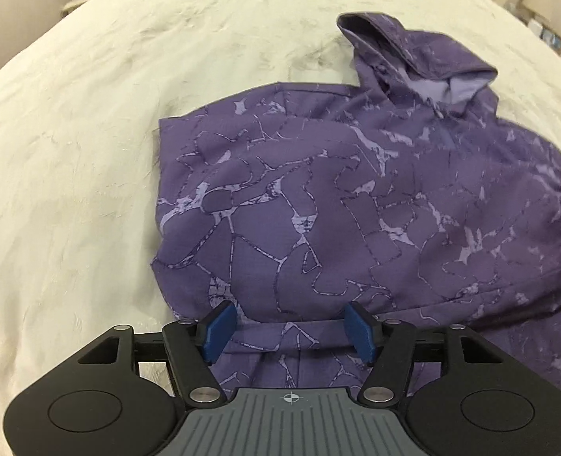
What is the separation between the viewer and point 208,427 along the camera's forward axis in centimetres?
5.0

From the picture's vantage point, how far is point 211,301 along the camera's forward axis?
145mm

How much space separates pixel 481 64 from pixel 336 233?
333 millimetres

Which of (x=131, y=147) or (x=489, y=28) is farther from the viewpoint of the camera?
(x=489, y=28)

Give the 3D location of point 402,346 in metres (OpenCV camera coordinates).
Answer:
(0.037, 0.036, 0.080)

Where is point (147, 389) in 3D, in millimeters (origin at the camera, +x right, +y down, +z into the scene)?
(-33, 39, 59)

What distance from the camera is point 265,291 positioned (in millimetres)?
144

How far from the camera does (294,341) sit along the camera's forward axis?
0.448ft

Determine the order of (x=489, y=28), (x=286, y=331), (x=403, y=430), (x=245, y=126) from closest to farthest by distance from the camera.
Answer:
(x=403, y=430)
(x=286, y=331)
(x=245, y=126)
(x=489, y=28)

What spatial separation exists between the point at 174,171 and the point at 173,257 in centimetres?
6.0

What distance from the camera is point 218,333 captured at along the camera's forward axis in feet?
0.343

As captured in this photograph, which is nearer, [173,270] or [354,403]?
[354,403]

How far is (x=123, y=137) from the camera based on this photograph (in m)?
0.208

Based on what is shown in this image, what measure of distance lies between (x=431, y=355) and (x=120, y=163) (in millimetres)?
225

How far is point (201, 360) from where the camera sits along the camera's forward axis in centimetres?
7.7

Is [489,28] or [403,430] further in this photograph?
[489,28]

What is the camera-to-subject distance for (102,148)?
20.2cm

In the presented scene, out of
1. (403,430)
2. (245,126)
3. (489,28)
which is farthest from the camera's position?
(489,28)

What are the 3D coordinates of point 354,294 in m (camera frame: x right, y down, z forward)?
(0.037, 0.033, 0.144)

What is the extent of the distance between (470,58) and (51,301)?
50.2 centimetres

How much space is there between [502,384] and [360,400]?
3.9cm

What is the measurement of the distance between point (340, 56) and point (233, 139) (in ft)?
0.682

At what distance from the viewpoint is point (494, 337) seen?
13.3cm
